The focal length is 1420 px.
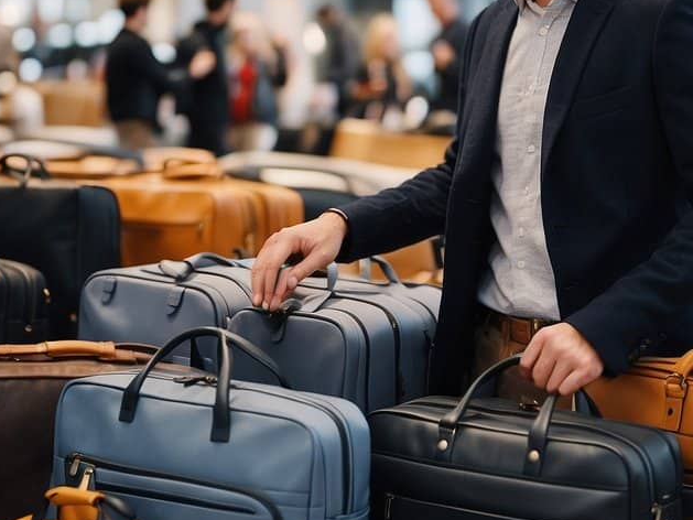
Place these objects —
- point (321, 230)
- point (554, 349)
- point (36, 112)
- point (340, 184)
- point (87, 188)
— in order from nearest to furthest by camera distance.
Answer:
point (554, 349), point (321, 230), point (87, 188), point (340, 184), point (36, 112)

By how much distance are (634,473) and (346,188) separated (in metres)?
3.09

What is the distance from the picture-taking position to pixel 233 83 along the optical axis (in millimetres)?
11556

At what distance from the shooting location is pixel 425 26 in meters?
24.2

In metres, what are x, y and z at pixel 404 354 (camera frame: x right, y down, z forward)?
(0.12, 0.20, 3.02)

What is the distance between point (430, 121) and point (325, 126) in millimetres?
917

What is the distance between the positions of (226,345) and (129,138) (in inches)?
242

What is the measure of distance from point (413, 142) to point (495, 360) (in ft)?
16.9

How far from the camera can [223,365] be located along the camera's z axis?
246 cm

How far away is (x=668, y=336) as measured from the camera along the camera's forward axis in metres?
2.74

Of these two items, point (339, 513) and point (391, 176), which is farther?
point (391, 176)

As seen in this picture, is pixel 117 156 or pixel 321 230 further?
pixel 117 156

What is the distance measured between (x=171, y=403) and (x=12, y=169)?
2.24 meters

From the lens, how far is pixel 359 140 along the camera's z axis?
837 cm

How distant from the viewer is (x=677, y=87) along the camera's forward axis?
2.40 meters

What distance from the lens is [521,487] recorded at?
7.93 ft

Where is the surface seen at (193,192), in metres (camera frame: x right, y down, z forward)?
(-0.48, -0.22, 4.53)

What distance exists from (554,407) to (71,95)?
14.8 metres

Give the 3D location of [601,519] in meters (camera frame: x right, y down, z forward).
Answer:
(0.42, 0.43, 2.34)

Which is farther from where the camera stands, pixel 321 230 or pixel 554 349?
pixel 321 230

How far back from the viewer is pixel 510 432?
8.10ft

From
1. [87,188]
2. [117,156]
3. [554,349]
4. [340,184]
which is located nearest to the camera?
[554,349]

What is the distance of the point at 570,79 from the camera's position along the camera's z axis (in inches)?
97.3
